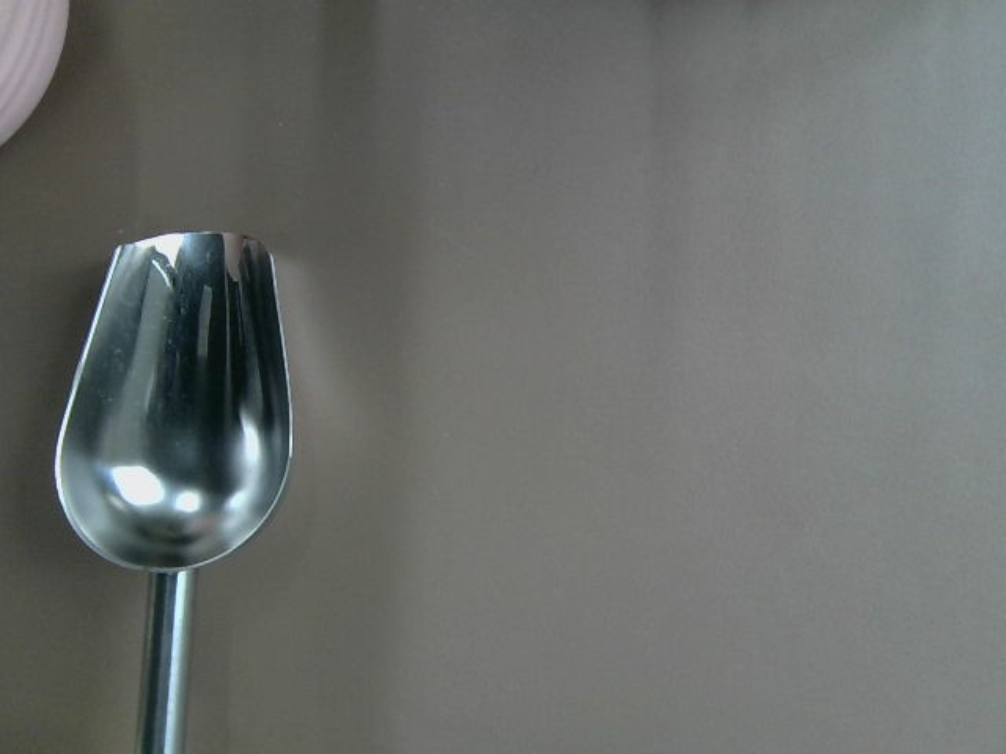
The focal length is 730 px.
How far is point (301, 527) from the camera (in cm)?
33.8
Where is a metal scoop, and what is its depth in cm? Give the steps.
Position in the image: (173, 451)
Edges: (57, 456), (267, 516)
Size in pixels = sqrt((267 - 57)^2 + (516 - 456)^2) = 218 px
Physical size ≈ 8.8 cm
Depth = focal length * physical size / size in pixels = 730 * 8.8 / 218 = 29.5 cm
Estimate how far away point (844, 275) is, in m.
0.33
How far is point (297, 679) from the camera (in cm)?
34.0
